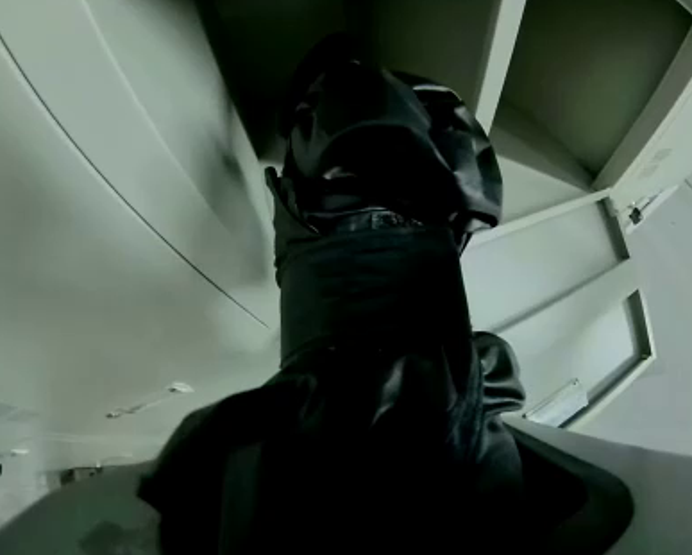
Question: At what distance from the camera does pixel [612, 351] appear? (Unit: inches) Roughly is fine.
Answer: About 9 in

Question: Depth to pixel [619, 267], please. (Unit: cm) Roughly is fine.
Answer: About 24 cm

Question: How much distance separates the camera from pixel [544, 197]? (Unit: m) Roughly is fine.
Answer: About 0.27 m

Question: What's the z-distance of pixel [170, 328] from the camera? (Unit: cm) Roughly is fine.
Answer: About 18 cm

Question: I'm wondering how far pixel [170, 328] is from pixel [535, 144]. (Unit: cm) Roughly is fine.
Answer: About 48 cm

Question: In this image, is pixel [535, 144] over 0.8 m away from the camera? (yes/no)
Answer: No

